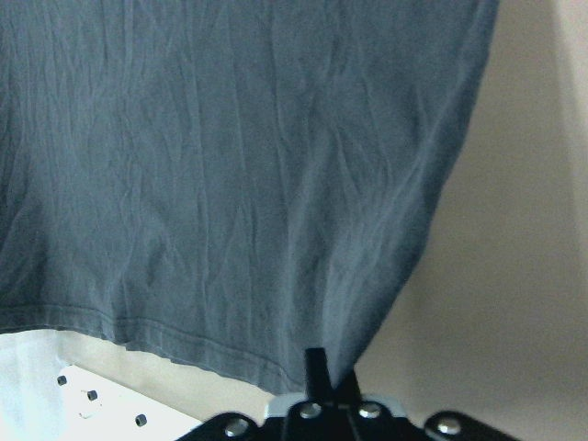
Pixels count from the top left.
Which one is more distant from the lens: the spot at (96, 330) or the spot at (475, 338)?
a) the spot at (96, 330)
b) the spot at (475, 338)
a) the spot at (96, 330)
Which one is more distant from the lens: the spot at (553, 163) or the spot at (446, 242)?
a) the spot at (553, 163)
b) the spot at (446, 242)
b) the spot at (446, 242)
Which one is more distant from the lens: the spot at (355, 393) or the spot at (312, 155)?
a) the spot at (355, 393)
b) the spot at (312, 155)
b) the spot at (312, 155)
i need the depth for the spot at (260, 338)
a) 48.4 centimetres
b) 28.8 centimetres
b) 28.8 centimetres
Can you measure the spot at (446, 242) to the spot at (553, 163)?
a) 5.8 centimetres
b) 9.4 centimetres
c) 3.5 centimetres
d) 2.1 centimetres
a) 5.8 centimetres
